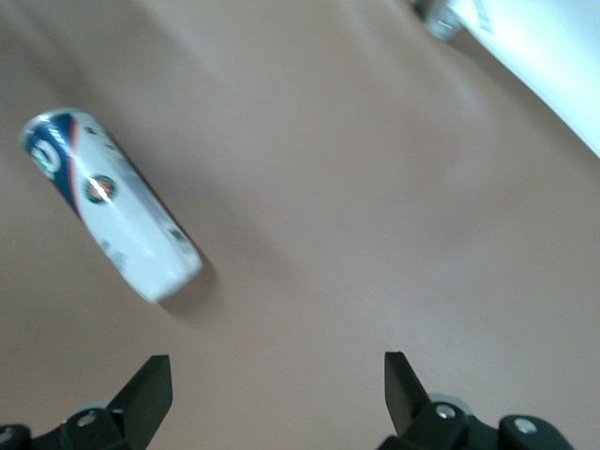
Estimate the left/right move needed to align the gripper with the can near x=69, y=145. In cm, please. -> 21.4 cm left, roughly.
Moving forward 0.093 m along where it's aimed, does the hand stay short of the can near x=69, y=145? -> Yes.
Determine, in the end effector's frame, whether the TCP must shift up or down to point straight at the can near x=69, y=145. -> Go up.
